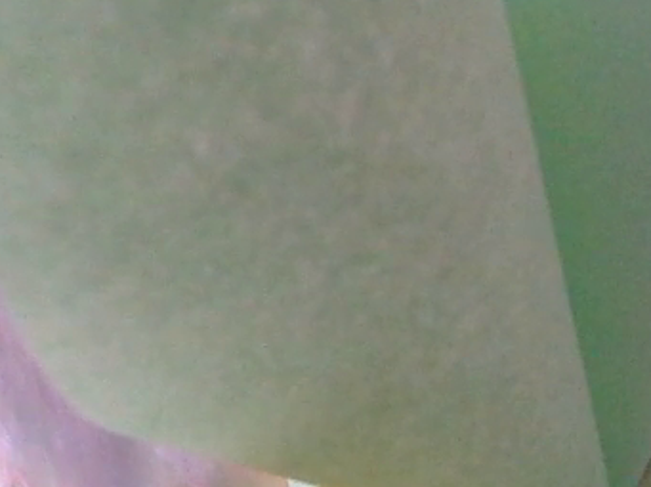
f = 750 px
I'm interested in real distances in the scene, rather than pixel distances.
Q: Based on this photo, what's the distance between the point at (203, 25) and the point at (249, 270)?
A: It comes to 0.022 metres.
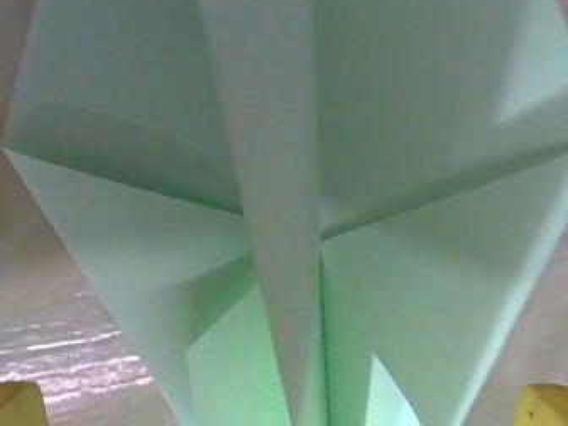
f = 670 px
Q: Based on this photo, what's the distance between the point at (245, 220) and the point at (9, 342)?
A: It comes to 0.050 metres.
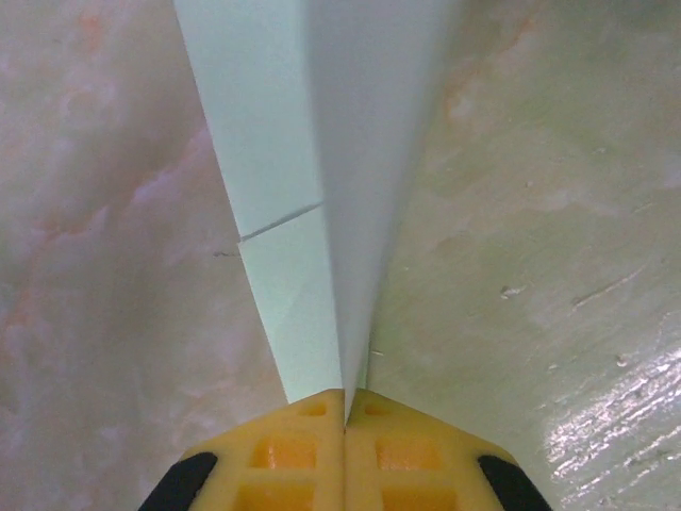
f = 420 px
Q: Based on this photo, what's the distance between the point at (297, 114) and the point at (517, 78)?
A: It comes to 0.058 metres.
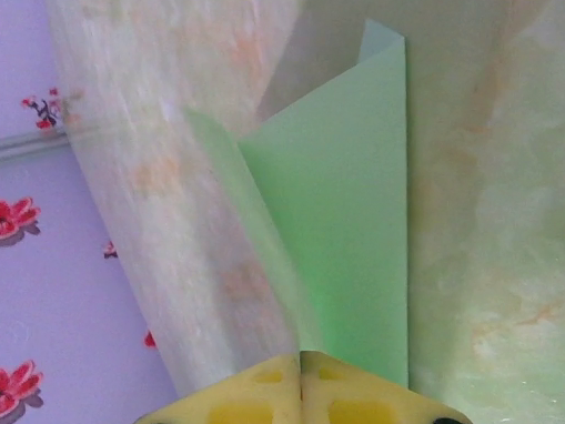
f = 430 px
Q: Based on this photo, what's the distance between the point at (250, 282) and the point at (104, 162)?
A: It comes to 0.344 metres.
